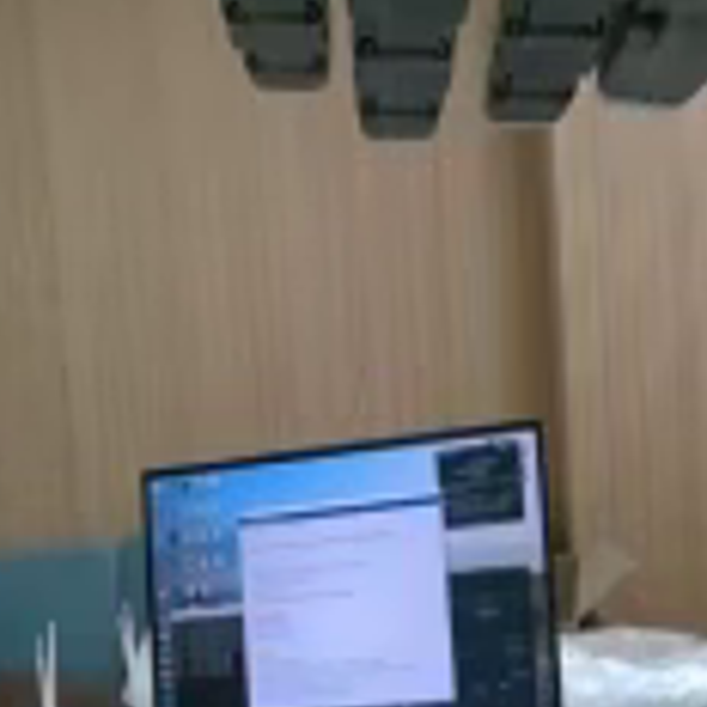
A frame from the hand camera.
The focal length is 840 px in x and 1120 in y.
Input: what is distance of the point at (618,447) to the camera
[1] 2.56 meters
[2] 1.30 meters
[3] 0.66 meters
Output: [1]
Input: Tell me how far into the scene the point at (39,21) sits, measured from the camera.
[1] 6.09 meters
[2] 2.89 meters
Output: [2]
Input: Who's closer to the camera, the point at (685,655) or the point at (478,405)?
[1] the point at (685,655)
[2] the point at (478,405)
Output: [1]
